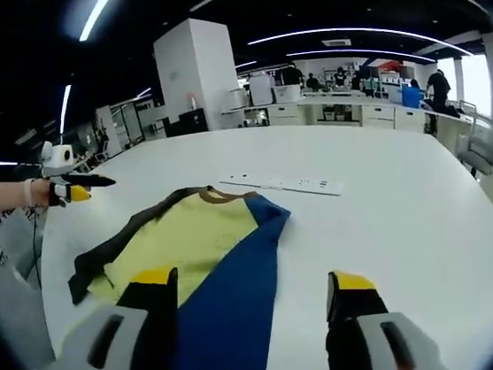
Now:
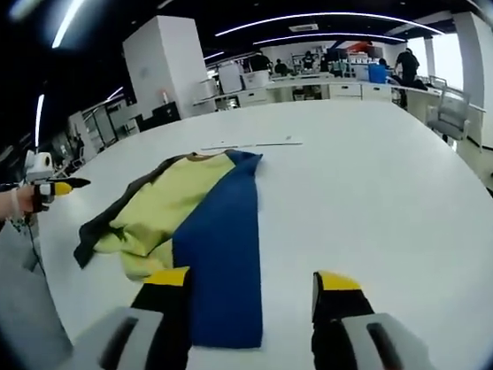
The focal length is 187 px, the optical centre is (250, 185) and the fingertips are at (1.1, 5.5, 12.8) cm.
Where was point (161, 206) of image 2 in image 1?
[165, 259]
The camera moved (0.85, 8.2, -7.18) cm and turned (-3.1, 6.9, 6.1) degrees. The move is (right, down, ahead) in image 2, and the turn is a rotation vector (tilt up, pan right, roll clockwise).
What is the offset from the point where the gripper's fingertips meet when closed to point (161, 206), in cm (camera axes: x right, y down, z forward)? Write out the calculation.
Same point in image 1: (165, 259)
Lens distortion: too large to triangulate
Depth by eye ≈ 31.2 cm
Right of the camera ≈ -16.1 cm
Down from the camera ≈ 3.9 cm
From the fingertips = (right, down, depth) - fingertips = (-16.1, 3.9, 31.2) - (1.1, 5.5, 12.8) = (-17.2, -1.6, 18.4) cm
Is that point where the fingertips would close? no
